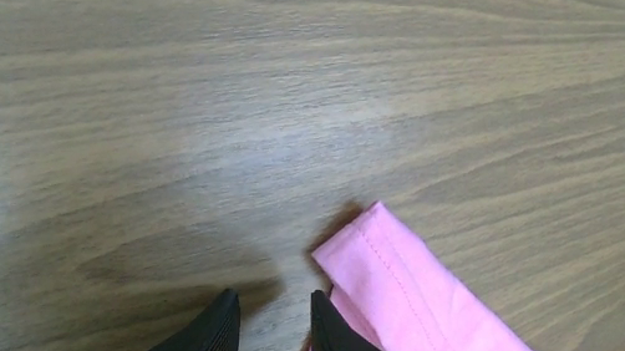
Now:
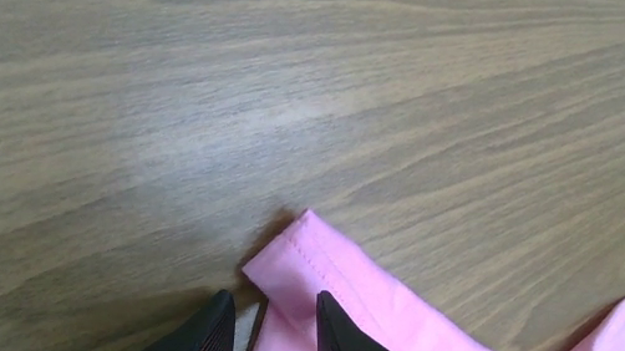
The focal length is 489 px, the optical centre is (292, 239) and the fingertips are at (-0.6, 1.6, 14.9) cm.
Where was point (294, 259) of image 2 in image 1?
[361, 248]
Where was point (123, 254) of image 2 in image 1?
[205, 229]
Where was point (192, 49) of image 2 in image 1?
[281, 45]
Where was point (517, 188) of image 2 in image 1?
[582, 200]
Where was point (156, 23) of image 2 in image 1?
[251, 19]
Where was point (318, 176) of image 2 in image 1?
[387, 171]
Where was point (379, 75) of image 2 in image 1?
[452, 79]
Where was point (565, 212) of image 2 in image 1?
out of view
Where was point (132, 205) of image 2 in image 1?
[216, 185]
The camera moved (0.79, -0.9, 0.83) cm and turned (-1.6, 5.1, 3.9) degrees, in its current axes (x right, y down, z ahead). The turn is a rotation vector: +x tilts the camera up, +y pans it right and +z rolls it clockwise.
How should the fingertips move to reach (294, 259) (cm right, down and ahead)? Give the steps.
Same point in image 1: (361, 248)
Lens distortion: small
Without the rotation = (361, 248) rotated by (1.6, -5.1, -3.9) degrees = (317, 231)
Disparity in y = 231 − 259 = -28 px
Pixels from centre = 231 − 239 = -8 px
Depth = (focal length × move down − pixels from centre × move ahead) ÷ disparity = (489 × (-0.9) − (-8) × 0.83) ÷ (-28) = (-440.1 − (-6.64)) ÷ (-28) = -433.46 ÷ (-28) = 15.5 cm
Right of the camera = (x − centre x) × depth ÷ focal length = (294 − 292) × 15.5 ÷ 489 = 0.1 cm
Down from the camera = (y − centre y) × depth ÷ focal length = (259 − 239) × 15.5 ÷ 489 = 0.6 cm
Offset = (right, down, depth) − fingertips = (0.1, 0.6, 15.5) − (-0.6, 1.6, 14.9) = (0.7, -1.0, 0.6) cm
Between the fingers? maybe
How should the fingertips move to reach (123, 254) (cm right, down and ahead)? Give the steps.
Same point in image 1: (205, 229)
Lens distortion: small
Without the rotation = (205, 229) rotated by (1.6, -5.1, -3.9) degrees = (158, 223)
Disparity in x = 158 − 123 = 35 px
Pixels from centre = 158 − 292 = -134 px
Depth = (focal length × move right − pixels from centre × move ahead) ÷ disparity = (489 × 0.79 − (-134) × 0.83) ÷ 35 = (386.31 − (-111.22)) ÷ 35 = 497.53 ÷ 35 = 14.2 cm
Right of the camera = (x − centre x) × depth ÷ focal length = (123 − 292) × 14.2 ÷ 489 = -4.9 cm
Down from the camera = (y − centre y) × depth ÷ focal length = (254 − 239) × 14.2 ÷ 489 = 0.4 cm
Offset = (right, down, depth) − fingertips = (-4.9, 0.4, 14.2) − (-0.6, 1.6, 14.9) = (-4.3, -1.2, -0.7) cm
Between the fingers? maybe
